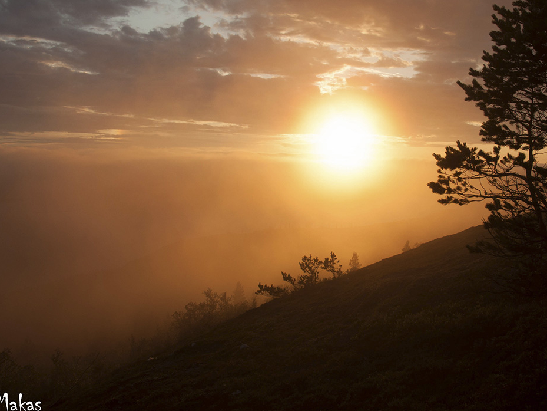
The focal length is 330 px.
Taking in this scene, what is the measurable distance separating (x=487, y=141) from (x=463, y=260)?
58.2ft

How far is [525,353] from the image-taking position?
537 inches

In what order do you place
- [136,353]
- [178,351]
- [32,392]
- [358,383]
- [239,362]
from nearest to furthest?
[358,383] < [239,362] < [178,351] < [32,392] < [136,353]

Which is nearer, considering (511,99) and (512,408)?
(512,408)

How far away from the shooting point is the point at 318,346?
2279 centimetres

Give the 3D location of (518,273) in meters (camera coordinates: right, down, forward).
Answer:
(11.19, 3.09, 14.95)

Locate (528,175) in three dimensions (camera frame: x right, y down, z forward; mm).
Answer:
(11333, -1343, 14460)

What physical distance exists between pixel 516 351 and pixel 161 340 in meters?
69.2

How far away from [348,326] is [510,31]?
66.7 ft

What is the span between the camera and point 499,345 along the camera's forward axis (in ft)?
49.7

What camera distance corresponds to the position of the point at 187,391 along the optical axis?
2017 cm

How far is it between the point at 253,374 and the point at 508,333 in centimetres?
1428

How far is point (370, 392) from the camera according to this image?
15.5 metres

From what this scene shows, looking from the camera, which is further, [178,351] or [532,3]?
[178,351]

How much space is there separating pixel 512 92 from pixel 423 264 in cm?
2309

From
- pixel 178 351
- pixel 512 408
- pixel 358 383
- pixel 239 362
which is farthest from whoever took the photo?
pixel 178 351

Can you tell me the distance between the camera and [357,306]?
92.6ft

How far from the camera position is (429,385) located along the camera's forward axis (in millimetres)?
14494

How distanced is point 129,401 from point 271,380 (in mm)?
8867

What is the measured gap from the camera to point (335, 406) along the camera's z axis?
15274mm

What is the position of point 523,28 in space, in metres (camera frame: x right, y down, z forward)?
(10.62, -7.51, 13.69)

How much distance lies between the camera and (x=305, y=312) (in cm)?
3118

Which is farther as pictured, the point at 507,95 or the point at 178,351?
the point at 178,351
